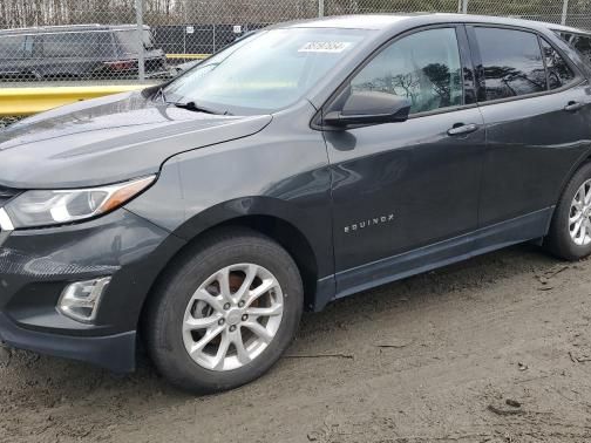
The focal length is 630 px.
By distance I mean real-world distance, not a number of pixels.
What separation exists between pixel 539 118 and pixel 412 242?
1.33 metres

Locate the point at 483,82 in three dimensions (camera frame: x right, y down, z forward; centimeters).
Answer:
(116, -85, 384)

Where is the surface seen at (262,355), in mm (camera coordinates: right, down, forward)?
(-160, 643, 3053)

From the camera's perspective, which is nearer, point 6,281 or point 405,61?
point 6,281

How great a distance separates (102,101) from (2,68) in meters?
4.21

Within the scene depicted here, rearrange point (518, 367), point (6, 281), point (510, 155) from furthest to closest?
point (510, 155)
point (518, 367)
point (6, 281)

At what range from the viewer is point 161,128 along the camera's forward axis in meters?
2.95

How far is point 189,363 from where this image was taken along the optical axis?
283cm

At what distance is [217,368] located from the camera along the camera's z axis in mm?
2926

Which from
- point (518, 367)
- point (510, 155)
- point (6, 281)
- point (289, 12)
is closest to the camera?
point (6, 281)

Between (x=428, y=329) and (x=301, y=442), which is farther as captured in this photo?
(x=428, y=329)

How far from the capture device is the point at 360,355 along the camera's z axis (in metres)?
3.34

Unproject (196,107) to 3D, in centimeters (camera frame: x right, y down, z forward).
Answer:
(-53, -62, 339)

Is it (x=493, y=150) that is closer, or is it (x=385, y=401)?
(x=385, y=401)

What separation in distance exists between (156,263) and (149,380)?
776 mm

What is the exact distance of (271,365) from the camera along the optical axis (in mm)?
3111

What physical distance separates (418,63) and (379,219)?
0.98 metres

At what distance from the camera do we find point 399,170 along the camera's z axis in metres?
3.33

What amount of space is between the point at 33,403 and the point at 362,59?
233 centimetres

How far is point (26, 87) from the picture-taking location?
727 cm

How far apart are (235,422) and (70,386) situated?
85 centimetres

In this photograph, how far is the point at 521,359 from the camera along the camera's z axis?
3316 millimetres

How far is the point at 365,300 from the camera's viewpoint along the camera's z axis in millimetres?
3991
